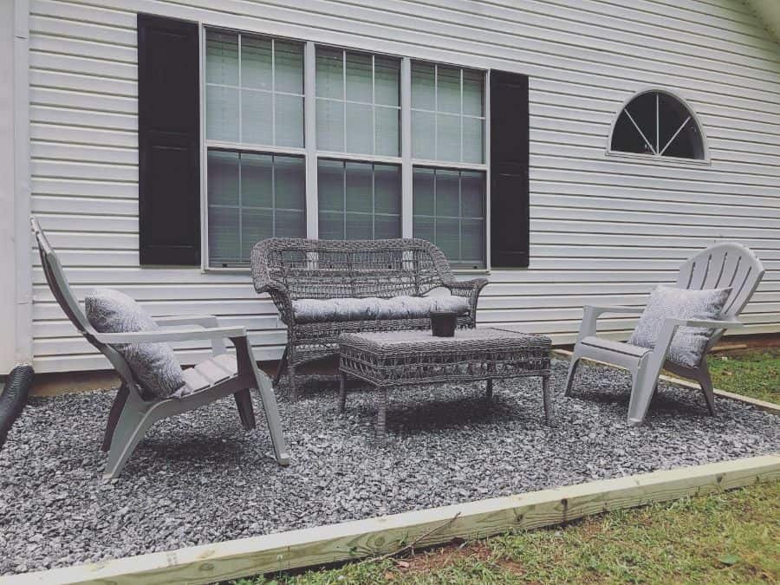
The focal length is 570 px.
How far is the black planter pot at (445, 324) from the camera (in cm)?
285.2
